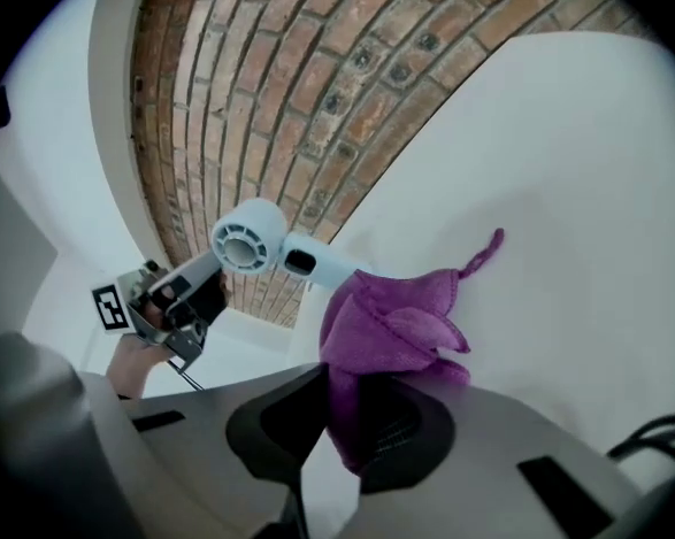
(1) Given the surface at <439, 195> and the purple cloth @ <391, 323>, return the one closer to the camera.
Solution: purple cloth @ <391, 323>
(2) Camera distance of the surface at <204, 376>? (Unit: inches) Digits only.
Solution: 36.5
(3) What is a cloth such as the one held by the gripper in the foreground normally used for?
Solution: Such a cloth is normally used for wiping, cleaning or drying surfaces and objects.
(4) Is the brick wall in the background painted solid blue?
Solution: No, the bricks are mainly reddish-brown and tan.
(5) how far away is the surface at <394, 262> from the camera in this shot
(Unit: inches) Digits only.
Solution: 8.7
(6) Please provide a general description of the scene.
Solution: A black-tipped gripper in the foreground holds a bunched purple cloth against a pale blue device with a round, slotted head, above a smooth white surface. On the left, a hand is visible beside a second gripper-like apparatus bearing a black-and-white square marker. A brick wall stands in the background.
